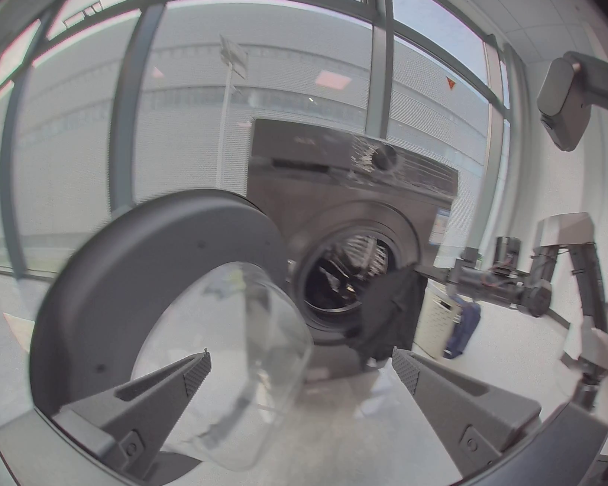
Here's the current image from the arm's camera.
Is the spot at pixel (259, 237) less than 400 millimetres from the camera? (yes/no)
Yes
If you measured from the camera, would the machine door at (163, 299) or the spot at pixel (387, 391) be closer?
The machine door at (163, 299)
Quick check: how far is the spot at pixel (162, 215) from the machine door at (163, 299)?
6.7 centimetres
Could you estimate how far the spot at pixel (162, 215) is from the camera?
12.7 centimetres
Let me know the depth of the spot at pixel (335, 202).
42.1 centimetres
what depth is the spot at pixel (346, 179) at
40.4 centimetres
